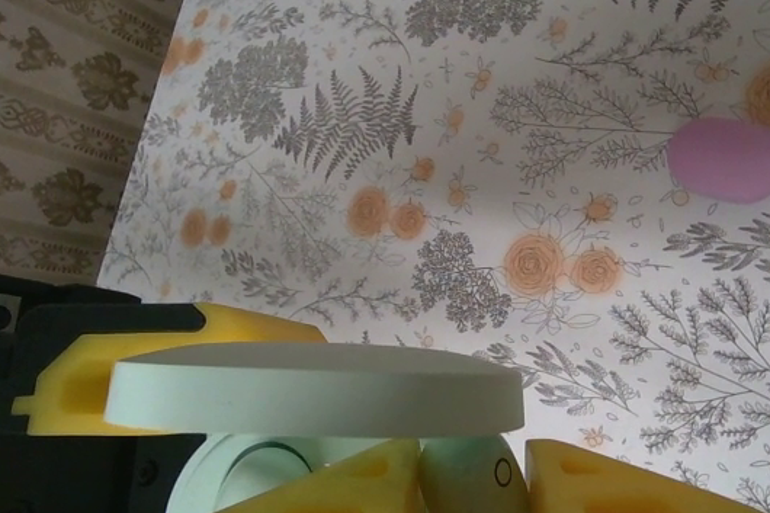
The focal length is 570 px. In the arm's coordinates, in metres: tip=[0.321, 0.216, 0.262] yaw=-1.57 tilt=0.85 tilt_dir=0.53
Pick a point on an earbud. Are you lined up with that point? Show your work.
Earbud: at (474, 489)
Where the gripper would land, going straight down: (474, 465)
Offset right in the picture ~ 0.004 m
Offset up in the picture ~ -0.002 m
Picture right, in the arm's axes = (cos(yaw), sin(yaw)) = (cos(-1.57), sin(-1.57)) = (0.001, -1.000)
Picture up, in the arm's axes = (-sin(yaw), cos(yaw)) = (1.000, 0.001)
Move = offset right * picture right + offset up * picture up = 0.004 * (0.001, -1.000) + (-0.002) * (1.000, 0.001) = (-0.002, -0.004) m
Goal = tip + move = (0.321, 0.216) + (-0.002, -0.004) = (0.319, 0.212) m
Distance to move = sqrt((-0.002)**2 + (-0.004)**2) = 0.004 m
Lined up (within 0.02 m)? 0.004 < 0.02, so yes
